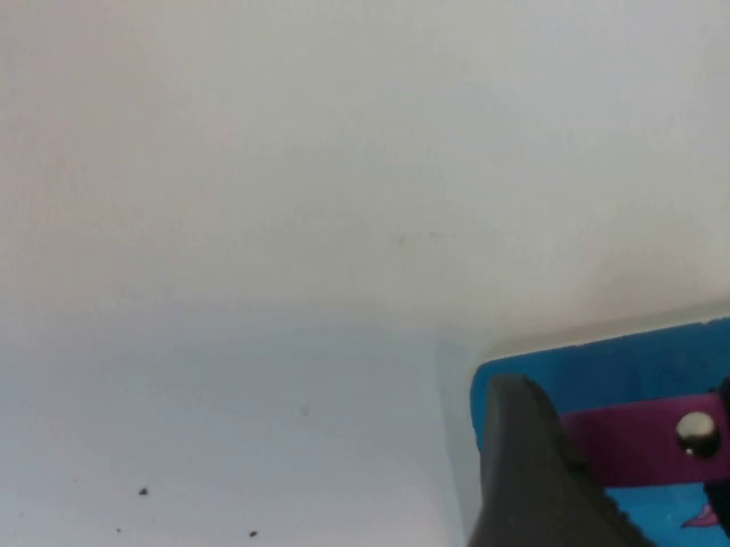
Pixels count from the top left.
What distance separates the spot at pixel x=259, y=452 from the camera? Report lengths in metres. Answer in JSON.

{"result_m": 0.155}

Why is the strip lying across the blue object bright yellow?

The strip isn't yellow; it's a purple-magenta color.

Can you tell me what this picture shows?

A mostly bare, pale surface with a few dark specks, and in the lower right corner a blue object with a magenta strip, partly covered by a blurry dark shape.

Depth reading at the point at x=605, y=365? Report lengths in metres. Answer in JSON.

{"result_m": 0.142}

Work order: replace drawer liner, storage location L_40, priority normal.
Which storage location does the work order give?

L_40

Tell me which of the spot at pixel x=667, y=452 and the spot at pixel x=76, y=456 sits nearer to the lens. Answer in JSON.

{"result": "spot at pixel x=667, y=452"}

How distant is the spot at pixel x=83, y=525 from the point at x=605, y=365? Report lengths in metres. Answer in JSON.

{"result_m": 0.120}

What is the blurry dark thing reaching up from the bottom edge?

Probably a gripper finger

